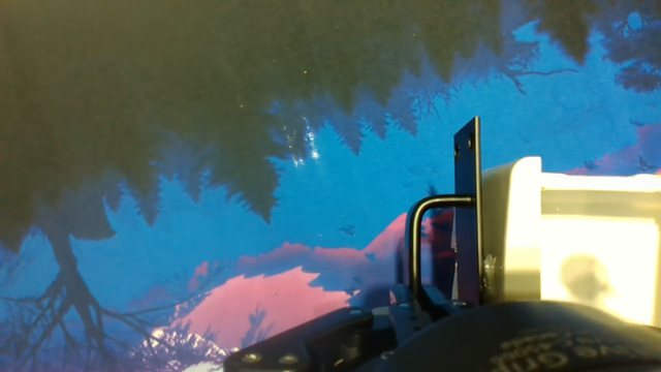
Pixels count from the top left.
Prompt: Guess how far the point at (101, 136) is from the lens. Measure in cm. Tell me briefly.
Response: Close to 36.8 centimetres.

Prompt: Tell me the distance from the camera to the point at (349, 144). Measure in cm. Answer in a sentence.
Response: That's 37.4 centimetres.

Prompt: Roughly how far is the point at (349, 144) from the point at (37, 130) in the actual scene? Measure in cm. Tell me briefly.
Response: 24.5 centimetres

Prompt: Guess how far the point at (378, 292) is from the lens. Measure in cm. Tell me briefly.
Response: Estimated at 36.9 centimetres.

